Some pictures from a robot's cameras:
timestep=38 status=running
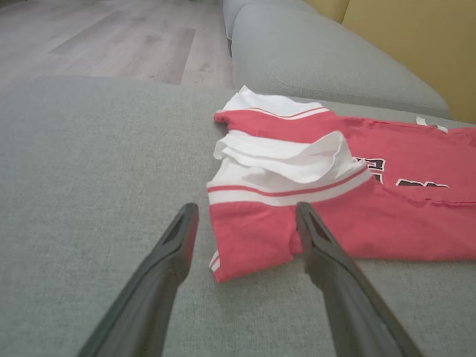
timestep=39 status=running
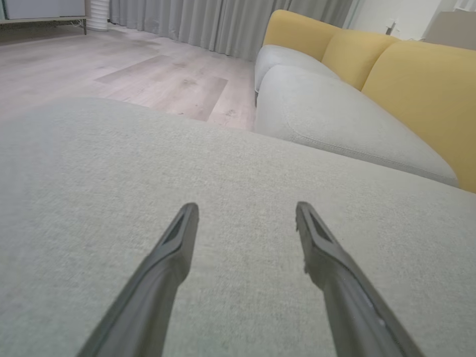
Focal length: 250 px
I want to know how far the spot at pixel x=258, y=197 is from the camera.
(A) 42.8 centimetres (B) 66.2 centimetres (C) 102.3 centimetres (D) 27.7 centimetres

(D)

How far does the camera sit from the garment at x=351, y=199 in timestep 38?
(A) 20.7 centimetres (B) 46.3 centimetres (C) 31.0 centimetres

(A)

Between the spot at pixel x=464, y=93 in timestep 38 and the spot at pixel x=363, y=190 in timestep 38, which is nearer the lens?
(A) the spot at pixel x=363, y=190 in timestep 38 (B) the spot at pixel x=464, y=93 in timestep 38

(A)

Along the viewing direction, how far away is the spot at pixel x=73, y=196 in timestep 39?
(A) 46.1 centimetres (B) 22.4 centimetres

(B)

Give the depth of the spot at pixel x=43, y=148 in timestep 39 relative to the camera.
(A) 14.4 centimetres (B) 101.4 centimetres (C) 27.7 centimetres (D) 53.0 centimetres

(C)

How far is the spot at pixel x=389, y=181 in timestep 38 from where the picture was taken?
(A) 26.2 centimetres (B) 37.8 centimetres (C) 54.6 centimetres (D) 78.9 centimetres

(A)

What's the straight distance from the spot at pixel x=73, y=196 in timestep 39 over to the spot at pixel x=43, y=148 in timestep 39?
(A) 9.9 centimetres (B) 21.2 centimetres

(A)

